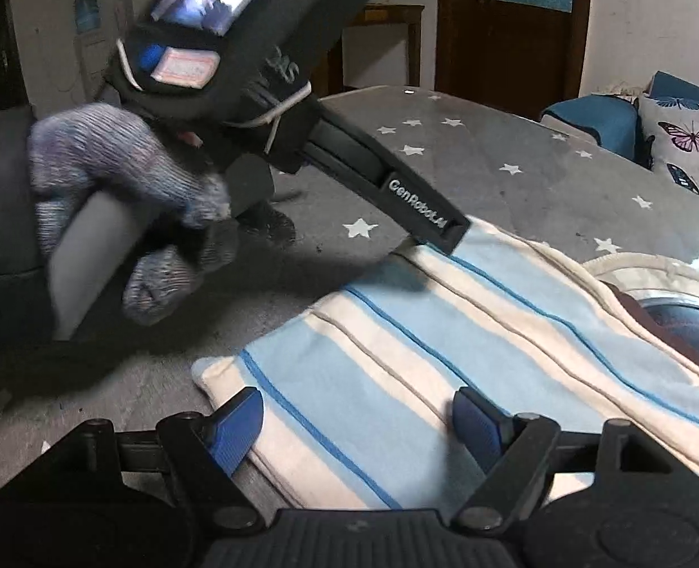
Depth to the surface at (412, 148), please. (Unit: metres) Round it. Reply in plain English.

0.41 m.

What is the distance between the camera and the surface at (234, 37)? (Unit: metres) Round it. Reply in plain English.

Around 0.11 m.

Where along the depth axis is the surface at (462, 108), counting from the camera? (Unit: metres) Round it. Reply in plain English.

Looks like 0.53 m.

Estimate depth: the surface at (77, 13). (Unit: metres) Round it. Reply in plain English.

It's roughly 2.78 m from the lens.

